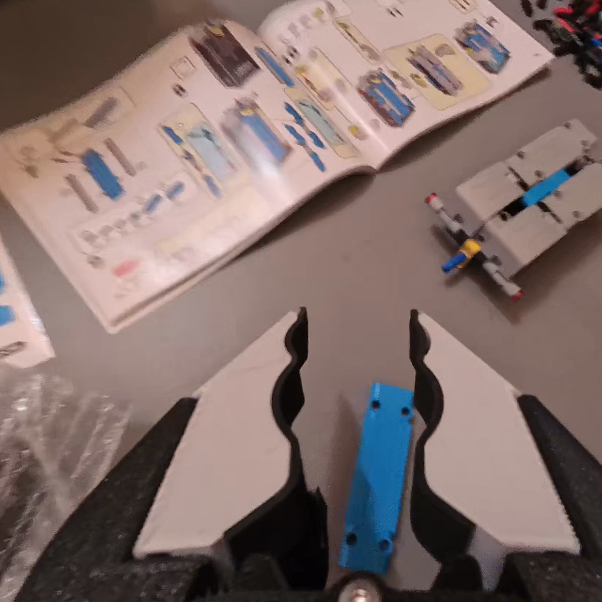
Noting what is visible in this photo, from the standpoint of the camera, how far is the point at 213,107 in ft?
0.837

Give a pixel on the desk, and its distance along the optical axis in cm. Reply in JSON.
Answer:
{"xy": [352, 278], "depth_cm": 23.1}

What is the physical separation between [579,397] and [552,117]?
0.214m

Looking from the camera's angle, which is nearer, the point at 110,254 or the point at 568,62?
the point at 110,254

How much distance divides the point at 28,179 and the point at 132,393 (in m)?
0.134

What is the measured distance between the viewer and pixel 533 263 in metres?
0.236

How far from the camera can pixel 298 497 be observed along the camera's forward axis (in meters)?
0.068

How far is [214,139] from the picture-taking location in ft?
0.820

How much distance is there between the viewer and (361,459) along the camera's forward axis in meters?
0.183

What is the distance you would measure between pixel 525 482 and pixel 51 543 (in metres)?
0.081

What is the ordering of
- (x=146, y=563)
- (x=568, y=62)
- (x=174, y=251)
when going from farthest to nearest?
(x=568, y=62) → (x=174, y=251) → (x=146, y=563)

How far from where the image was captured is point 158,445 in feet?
0.270

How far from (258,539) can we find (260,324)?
0.159 meters

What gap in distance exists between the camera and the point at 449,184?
0.851 feet

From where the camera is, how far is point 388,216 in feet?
0.816

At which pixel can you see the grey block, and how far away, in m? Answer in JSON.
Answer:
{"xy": [534, 197], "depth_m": 0.211}

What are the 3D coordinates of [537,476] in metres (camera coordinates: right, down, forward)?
(0.044, 0.033, 0.063)

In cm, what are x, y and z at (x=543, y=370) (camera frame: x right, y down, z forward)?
(14.4, 4.1, 20.7)

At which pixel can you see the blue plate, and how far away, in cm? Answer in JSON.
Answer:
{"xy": [378, 474], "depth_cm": 18.0}

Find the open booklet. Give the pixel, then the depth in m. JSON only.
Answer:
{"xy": [252, 137], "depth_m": 0.248}

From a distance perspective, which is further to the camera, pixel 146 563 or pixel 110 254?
pixel 110 254
